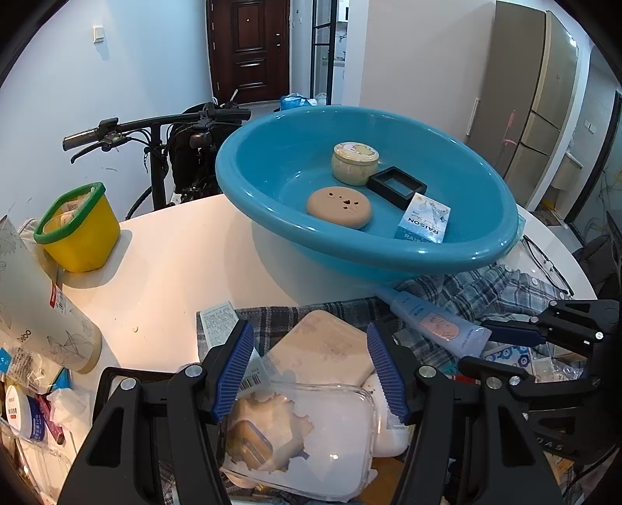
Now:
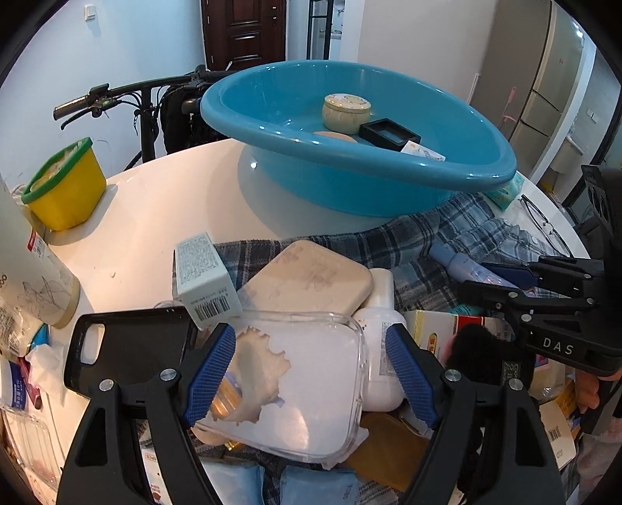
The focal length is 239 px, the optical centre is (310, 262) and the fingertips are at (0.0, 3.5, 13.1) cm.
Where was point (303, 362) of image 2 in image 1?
[324, 423]
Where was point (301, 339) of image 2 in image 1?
[322, 405]
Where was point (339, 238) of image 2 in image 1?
[351, 304]
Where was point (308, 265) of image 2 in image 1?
[325, 338]
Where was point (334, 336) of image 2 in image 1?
[349, 402]
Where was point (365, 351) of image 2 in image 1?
[374, 413]
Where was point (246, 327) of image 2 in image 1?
[273, 393]
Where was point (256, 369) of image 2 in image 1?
[283, 429]
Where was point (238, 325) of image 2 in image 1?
[266, 392]
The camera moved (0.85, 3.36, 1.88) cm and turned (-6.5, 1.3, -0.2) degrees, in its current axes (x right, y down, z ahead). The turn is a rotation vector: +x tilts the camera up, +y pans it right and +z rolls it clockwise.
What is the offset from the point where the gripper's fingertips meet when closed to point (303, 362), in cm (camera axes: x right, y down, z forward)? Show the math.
Same point in image 1: (324, 423)
Lens distortion: too large to triangulate
Estimated depth ≈ 11.1 cm
Right of the camera ≈ -0.4 cm
Down from the camera ≈ 4.9 cm
From the fingertips = (right, down, depth) − fingertips = (-0.4, 4.9, 11.1) − (0.0, 3.5, 13.1) = (-0.4, 1.4, -2.0) cm
Would the fingertips close on that exact spot? yes
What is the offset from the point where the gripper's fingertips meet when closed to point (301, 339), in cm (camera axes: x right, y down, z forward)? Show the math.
Same point in image 1: (322, 405)
Lens distortion: too large to triangulate
Estimated depth ≈ 12.0 cm
Right of the camera = (x − centre x) × depth / focal length = (301 − 310) × 12.0 / 239 = -0.5 cm
Down from the camera = (y − centre y) × depth / focal length = (339 − 262) × 12.0 / 239 = 3.9 cm
From the fingertips = (right, down, depth) − fingertips = (-0.5, 3.9, 12.0) − (0.0, 3.5, 13.1) = (-0.5, 0.4, -1.1) cm
Would the fingertips close on that exact spot? yes
